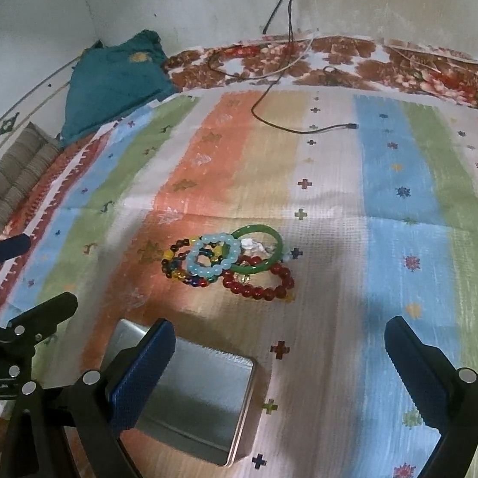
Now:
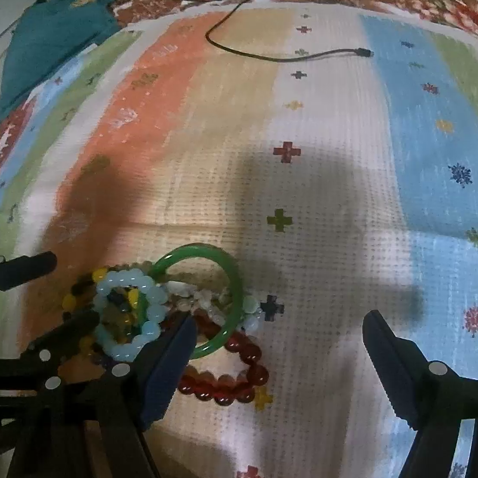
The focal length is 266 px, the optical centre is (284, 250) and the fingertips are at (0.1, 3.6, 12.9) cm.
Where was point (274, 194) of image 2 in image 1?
[298, 203]
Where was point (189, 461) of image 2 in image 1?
[241, 340]
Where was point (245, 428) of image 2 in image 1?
[279, 314]
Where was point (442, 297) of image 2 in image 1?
[387, 248]
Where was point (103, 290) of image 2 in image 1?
[198, 245]
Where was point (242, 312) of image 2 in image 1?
[281, 254]
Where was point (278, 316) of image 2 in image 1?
[299, 256]
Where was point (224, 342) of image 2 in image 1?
[270, 267]
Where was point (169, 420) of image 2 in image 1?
[231, 315]
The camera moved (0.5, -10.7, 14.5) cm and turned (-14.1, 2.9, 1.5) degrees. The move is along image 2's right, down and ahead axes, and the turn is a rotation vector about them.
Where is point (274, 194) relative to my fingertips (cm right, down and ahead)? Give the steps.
In image 1: (298, 203)
Lens distortion: small
Without the rotation = (298, 203) rotated by (14.1, -2.9, -1.5) degrees = (283, 131)
Disparity in y = 131 - 194 = -63 px
Pixels from centre = 131 - 250 = -119 px
Depth = (focal length × move down - pixels from centre × move ahead) / disparity = (266 × (-10.7) - (-119) × 14.5) / (-63) = (-2846.2 - (-1725.5)) / (-63) = -1120.7 / (-63) = 17.8 cm
Right of the camera = (x - centre x) × depth / focal length = (274 - 284) × 17.8 / 266 = -0.7 cm
Down from the camera = (y - centre y) × depth / focal length = (194 - 250) × 17.8 / 266 = -3.7 cm
Offset = (right, down, depth) - fingertips = (-0.7, -3.7, 17.8) - (0.1, 3.6, 12.9) = (-0.8, -7.3, 4.9) cm
Between the fingers? no
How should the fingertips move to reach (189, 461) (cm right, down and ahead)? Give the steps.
In image 1: (241, 340)
Lens distortion: too large to triangulate
Depth ≈ 12.3 cm
Right of the camera ≈ -6.1 cm
Down from the camera ≈ 13.7 cm
Offset = (right, down, depth) - fingertips = (-6.1, 13.7, 12.3) - (0.1, 3.6, 12.9) = (-6.2, 10.1, -0.6) cm
Between the fingers? no
